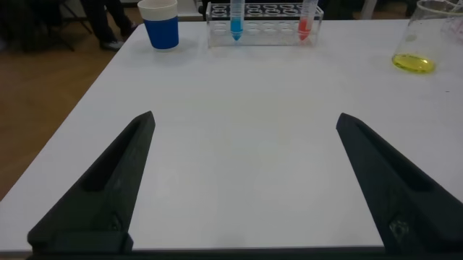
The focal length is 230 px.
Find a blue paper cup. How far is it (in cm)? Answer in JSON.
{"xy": [158, 10], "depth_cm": 43.3}
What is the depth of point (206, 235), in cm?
22.1
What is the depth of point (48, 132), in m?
1.361
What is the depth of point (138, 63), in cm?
46.3
